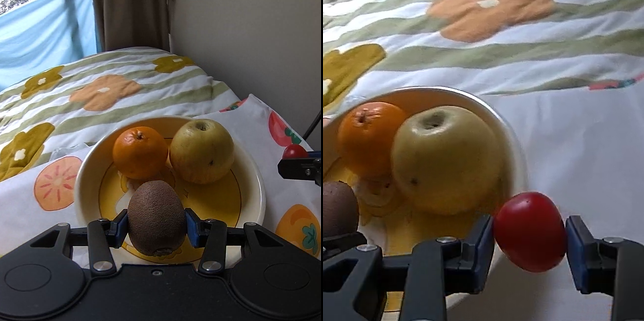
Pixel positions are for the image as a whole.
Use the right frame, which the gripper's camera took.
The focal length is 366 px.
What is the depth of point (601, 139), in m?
0.28
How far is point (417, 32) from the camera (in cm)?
74.4
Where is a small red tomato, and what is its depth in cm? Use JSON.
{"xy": [530, 231], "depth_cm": 12.9}
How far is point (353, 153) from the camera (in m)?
0.25
